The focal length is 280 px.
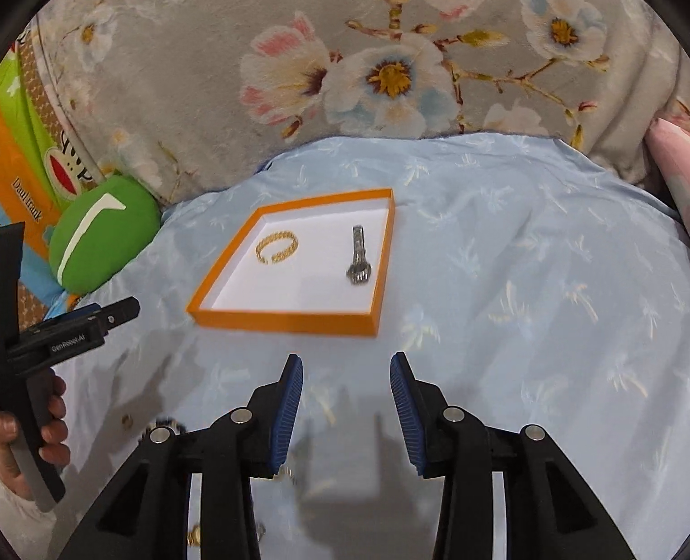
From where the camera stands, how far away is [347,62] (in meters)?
0.339

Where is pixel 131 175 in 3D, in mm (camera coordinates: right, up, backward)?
(-548, 278, -531)

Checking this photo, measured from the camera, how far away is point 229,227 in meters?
0.438

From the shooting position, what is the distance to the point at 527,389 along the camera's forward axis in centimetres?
15.8

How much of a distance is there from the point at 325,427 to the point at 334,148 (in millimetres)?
426

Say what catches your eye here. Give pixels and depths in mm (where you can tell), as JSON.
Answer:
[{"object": "gold open bangle", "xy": [277, 247]}, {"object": "orange-rimmed white tray", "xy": [283, 323], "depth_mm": 242}, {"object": "grey floral blanket", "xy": [389, 72], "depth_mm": 341}, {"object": "green round cushion", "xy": [102, 234]}]

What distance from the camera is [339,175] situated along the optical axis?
0.407 meters

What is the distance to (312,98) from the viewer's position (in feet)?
1.308

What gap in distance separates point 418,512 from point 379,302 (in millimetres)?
170

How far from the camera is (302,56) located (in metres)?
0.333

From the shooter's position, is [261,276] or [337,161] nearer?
[261,276]

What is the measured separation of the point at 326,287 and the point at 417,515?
223mm

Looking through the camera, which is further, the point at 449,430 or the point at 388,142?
the point at 388,142

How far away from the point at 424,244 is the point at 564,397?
211 mm

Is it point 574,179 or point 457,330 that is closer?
point 457,330

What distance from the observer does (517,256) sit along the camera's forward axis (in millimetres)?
244

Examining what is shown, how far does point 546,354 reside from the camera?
0.564 ft

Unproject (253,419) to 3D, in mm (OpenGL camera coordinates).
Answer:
(-28, -42, -73)
